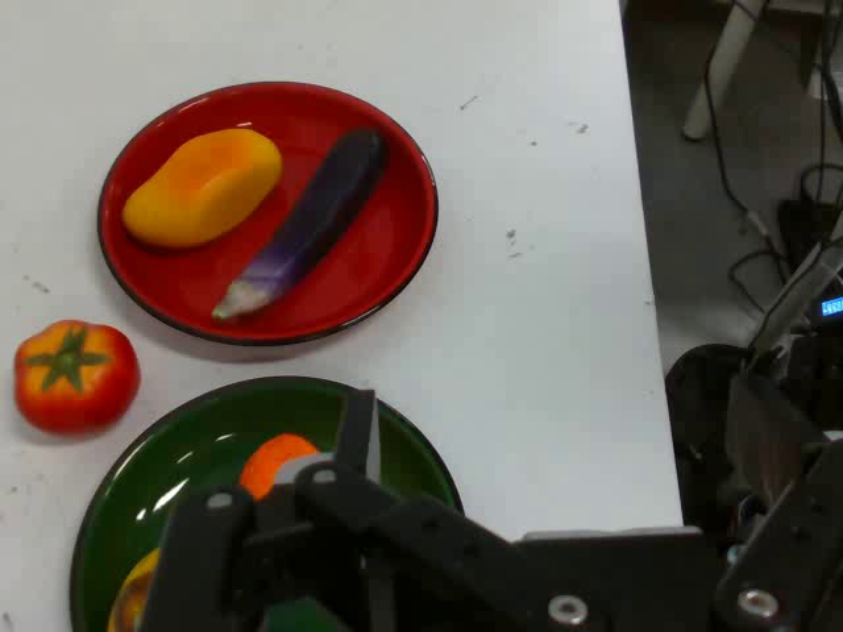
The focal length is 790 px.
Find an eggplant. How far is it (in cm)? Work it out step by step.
Position in the image: (344, 181)
Endpoints: (286, 217), (328, 249)
Apparent size = √((328 - 286)² + (249 - 217)²) = 53 px
Actual size ≈ 3.8 cm
Depth = focal length × actual size / apparent size = 790 × 3.8 / 53 = 56.6 cm
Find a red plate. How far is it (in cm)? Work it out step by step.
Position in the image: (177, 283)
Endpoints: (99, 213), (436, 213)
Apparent size = 436 - 99 = 337 px
Actual size ≈ 24.6 cm
Depth = focal length × actual size / apparent size = 790 × 24.6 / 337 = 57.7 cm
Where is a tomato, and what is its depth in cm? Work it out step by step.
Position in the image: (77, 371)
Endpoints: (77, 321), (77, 432)
Apparent size = 432 - 321 = 111 px
Actual size ≈ 6.9 cm
Depth = focal length × actual size / apparent size = 790 × 6.9 / 111 = 49.1 cm
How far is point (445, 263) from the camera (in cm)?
61.0
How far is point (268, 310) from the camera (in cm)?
58.0
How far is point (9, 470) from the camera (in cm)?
51.4
